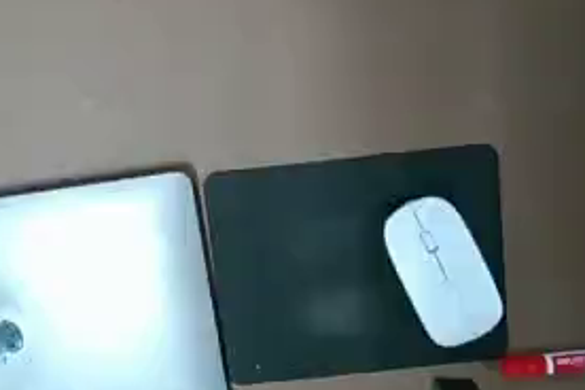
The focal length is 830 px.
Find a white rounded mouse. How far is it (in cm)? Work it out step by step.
Position in the image: (431, 246)
Endpoints: (410, 201), (474, 337)
Apparent span = √((474 - 410)² + (337 - 201)²) = 150 px
Real span ≈ 11.0 cm
Depth = focal length × real span / apparent span = 830 × 11.0 / 150 = 60.9 cm
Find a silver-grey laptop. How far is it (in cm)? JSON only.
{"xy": [58, 306], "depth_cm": 58.9}
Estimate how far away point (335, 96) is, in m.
0.571
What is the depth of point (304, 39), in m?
0.564
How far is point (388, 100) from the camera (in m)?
0.571
